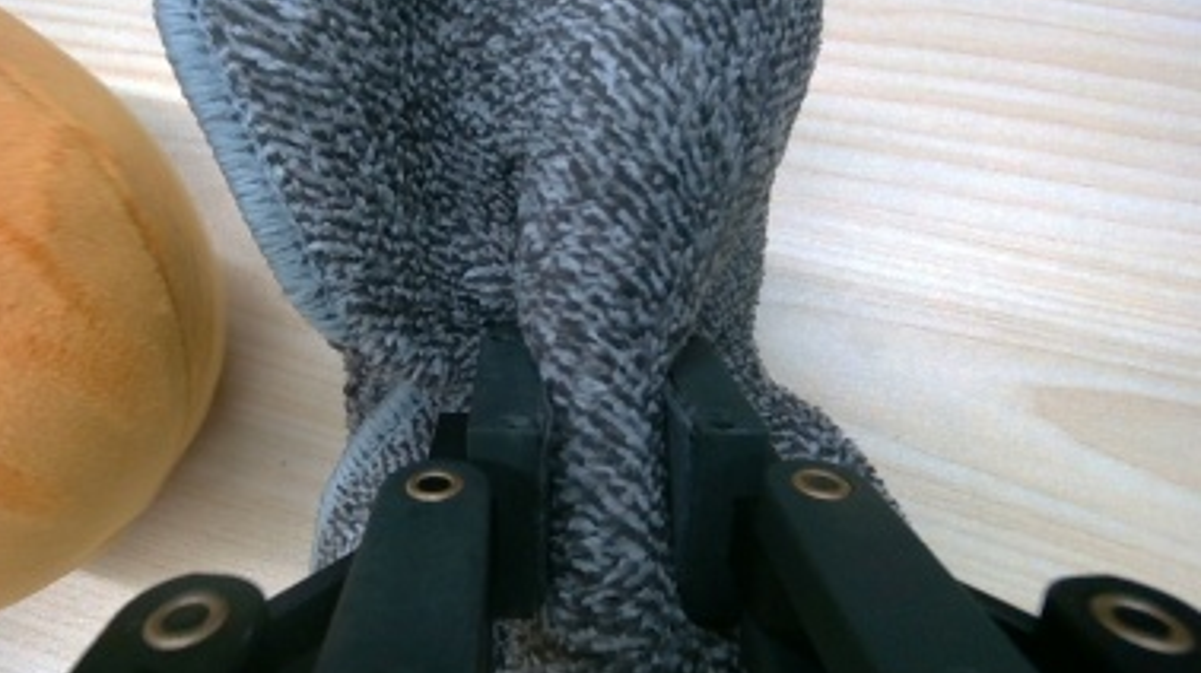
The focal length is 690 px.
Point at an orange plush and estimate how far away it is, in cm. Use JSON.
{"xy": [39, 296], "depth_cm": 11.0}
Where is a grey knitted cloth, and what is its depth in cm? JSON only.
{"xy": [497, 115], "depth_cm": 8.7}
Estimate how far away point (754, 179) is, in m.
0.084
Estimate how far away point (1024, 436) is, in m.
0.150
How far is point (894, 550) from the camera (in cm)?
5.9
